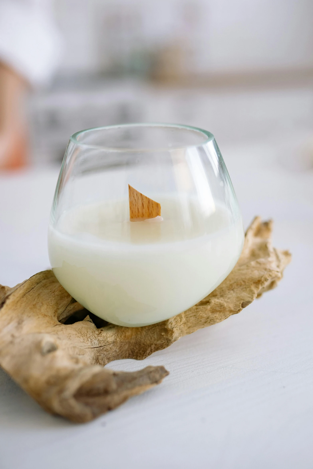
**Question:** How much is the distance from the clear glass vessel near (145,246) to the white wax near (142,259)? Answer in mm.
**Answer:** 6mm

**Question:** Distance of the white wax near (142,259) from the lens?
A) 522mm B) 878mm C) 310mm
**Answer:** C)

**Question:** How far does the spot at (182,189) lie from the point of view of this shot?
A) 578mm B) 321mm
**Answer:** B)

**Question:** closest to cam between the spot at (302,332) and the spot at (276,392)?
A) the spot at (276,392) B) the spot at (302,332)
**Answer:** A)

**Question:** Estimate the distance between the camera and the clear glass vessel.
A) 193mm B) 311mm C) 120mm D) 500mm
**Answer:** B)

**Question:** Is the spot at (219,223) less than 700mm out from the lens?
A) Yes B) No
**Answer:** A)

